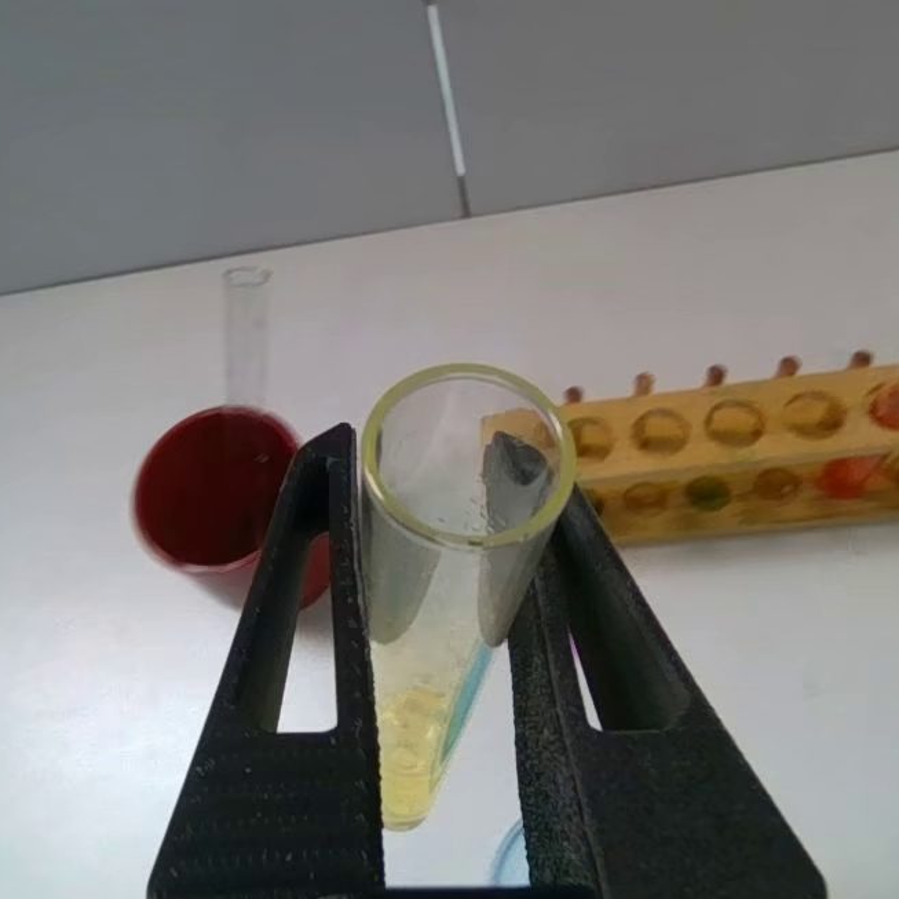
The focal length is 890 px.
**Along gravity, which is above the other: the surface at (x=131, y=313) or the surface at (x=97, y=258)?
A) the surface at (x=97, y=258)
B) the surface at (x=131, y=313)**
A

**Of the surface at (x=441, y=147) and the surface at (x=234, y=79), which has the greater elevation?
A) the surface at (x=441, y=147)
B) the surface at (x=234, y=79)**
B

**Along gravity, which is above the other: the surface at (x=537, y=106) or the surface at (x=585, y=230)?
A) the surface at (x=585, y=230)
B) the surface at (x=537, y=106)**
B

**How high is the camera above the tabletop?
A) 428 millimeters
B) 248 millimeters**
A

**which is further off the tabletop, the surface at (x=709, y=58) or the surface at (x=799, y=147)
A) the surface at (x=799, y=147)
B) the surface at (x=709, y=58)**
B

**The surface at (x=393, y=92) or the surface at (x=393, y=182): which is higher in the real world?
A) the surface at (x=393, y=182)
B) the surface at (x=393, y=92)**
B

